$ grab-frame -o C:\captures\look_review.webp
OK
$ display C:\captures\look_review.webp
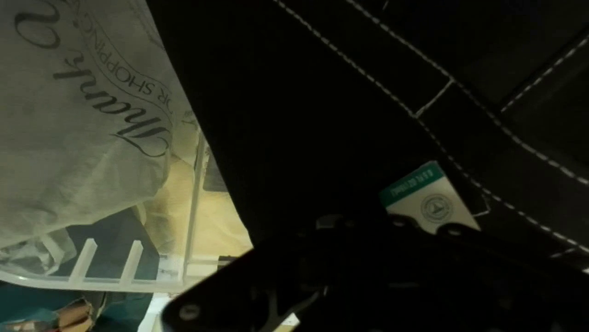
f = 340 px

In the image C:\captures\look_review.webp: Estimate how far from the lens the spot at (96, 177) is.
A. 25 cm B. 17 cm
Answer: A. 25 cm
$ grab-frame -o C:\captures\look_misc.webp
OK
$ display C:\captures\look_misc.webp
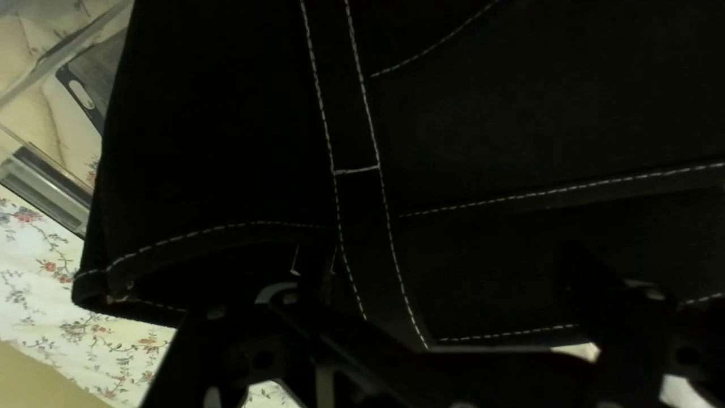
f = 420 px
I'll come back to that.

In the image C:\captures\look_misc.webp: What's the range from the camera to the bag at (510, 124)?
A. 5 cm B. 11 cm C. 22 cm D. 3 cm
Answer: C. 22 cm
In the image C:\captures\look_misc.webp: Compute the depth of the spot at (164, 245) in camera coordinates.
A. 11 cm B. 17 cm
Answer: B. 17 cm
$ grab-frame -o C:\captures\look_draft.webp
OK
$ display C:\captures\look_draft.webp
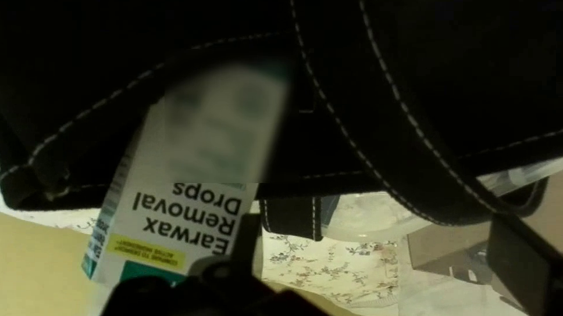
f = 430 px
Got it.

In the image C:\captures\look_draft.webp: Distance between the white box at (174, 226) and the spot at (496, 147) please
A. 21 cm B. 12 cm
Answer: B. 12 cm
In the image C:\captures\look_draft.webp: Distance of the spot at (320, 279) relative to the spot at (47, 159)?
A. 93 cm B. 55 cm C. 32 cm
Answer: A. 93 cm
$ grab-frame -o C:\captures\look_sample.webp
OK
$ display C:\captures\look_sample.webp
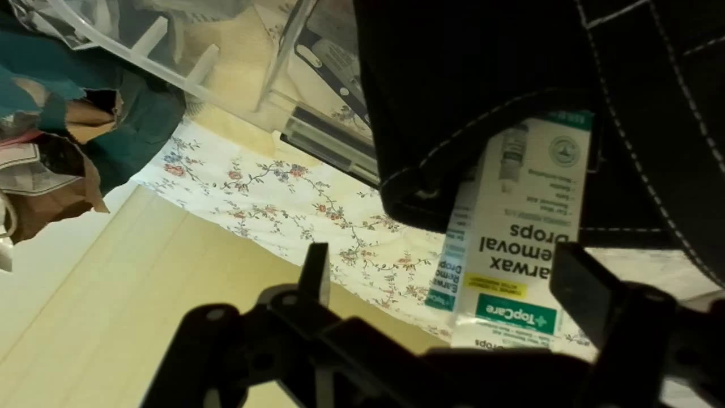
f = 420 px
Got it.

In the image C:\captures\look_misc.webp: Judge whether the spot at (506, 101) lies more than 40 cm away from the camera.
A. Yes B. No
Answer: B. No
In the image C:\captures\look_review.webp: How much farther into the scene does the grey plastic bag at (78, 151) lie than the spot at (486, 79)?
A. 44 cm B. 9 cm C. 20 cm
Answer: B. 9 cm
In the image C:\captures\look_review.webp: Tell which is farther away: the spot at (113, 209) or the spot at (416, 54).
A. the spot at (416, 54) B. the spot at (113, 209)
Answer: B. the spot at (113, 209)
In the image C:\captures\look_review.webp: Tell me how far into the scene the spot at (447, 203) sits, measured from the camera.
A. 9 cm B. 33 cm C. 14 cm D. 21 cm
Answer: C. 14 cm
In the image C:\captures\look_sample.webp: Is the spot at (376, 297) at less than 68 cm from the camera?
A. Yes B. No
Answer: B. No
